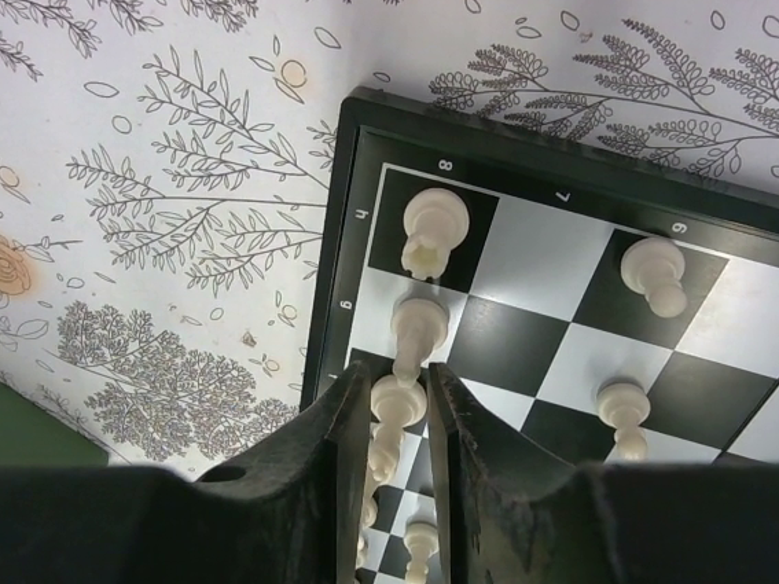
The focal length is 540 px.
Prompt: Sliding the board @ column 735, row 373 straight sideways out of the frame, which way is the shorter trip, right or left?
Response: right

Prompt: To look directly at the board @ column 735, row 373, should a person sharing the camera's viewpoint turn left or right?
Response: right

